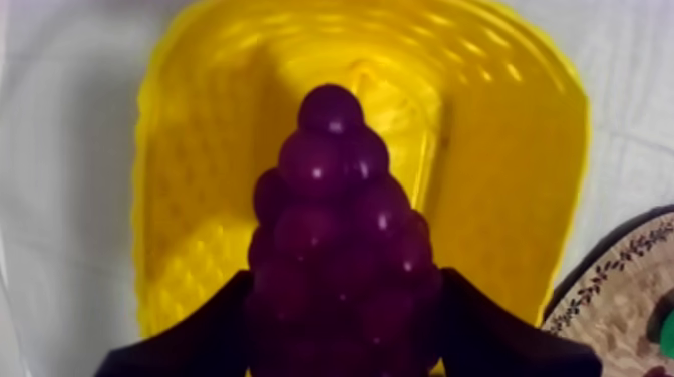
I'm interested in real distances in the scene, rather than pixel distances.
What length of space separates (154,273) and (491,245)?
0.592ft

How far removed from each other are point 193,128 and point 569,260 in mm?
292

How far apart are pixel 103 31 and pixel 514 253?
318 mm

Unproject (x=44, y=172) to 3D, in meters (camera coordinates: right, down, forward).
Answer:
(-0.253, -0.017, 0.266)

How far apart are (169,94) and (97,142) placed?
0.523 ft

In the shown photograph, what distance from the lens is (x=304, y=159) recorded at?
0.354ft

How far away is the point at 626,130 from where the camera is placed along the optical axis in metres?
0.25

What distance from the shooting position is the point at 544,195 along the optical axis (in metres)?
0.17

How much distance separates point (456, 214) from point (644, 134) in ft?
0.63

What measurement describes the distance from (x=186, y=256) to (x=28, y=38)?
255 millimetres

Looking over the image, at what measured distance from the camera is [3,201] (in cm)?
27.3

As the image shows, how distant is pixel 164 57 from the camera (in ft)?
0.44

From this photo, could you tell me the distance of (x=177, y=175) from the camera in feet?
0.58

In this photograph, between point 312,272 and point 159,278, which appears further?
point 159,278

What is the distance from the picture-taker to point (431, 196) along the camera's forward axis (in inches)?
10.27

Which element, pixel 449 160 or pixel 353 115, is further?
pixel 449 160

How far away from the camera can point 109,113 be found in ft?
0.83

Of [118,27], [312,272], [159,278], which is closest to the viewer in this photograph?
[312,272]

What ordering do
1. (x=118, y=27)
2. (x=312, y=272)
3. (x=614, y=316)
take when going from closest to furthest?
(x=312, y=272) < (x=118, y=27) < (x=614, y=316)

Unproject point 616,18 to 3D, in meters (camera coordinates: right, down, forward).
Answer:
(0.225, -0.140, 0.229)

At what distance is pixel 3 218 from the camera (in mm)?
277

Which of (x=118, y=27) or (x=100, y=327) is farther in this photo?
(x=100, y=327)

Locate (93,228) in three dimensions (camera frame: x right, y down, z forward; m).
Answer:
(-0.202, 0.030, 0.276)
